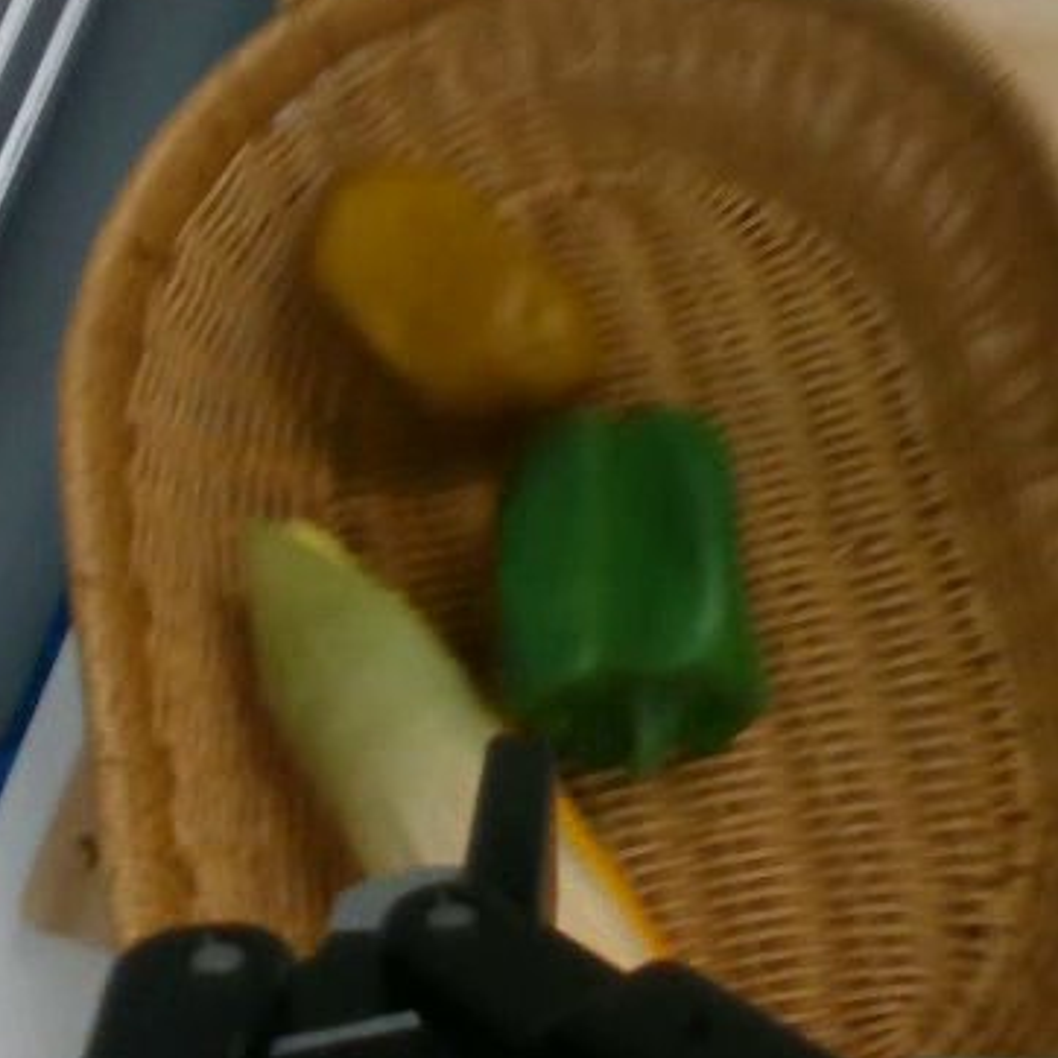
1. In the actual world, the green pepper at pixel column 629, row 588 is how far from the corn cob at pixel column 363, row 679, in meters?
0.067 m
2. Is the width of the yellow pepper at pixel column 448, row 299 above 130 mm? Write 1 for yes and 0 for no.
0
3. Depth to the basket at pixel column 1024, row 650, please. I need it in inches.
17.9 in
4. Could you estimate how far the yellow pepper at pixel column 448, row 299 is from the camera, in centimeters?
46.4 cm
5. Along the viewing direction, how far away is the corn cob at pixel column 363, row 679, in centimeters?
42.2 cm
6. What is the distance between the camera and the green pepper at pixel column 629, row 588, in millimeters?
416 mm
